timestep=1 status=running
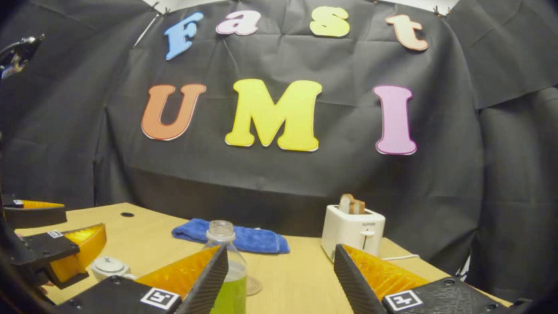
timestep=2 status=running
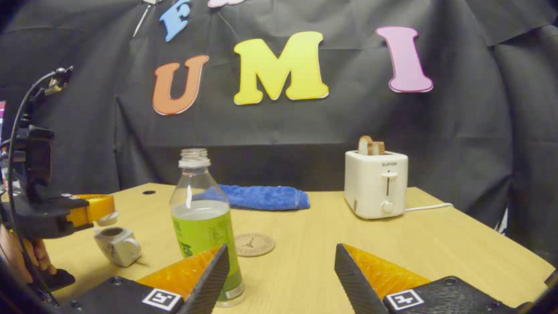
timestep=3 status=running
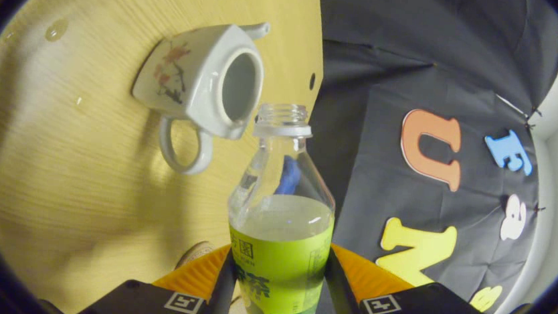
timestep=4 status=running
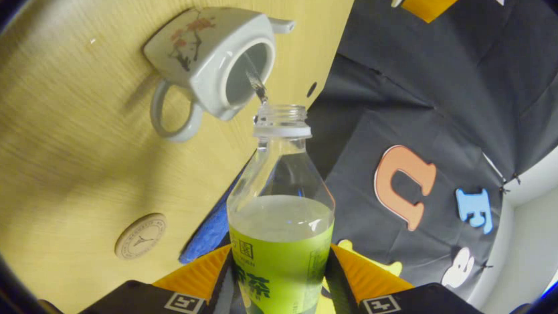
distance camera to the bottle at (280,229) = 9.3 centimetres
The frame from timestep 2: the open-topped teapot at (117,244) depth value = 23.5 centimetres
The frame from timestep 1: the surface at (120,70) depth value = 97.7 centimetres
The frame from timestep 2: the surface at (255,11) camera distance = 78.4 centimetres
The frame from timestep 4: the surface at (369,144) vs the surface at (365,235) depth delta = 12.6 centimetres
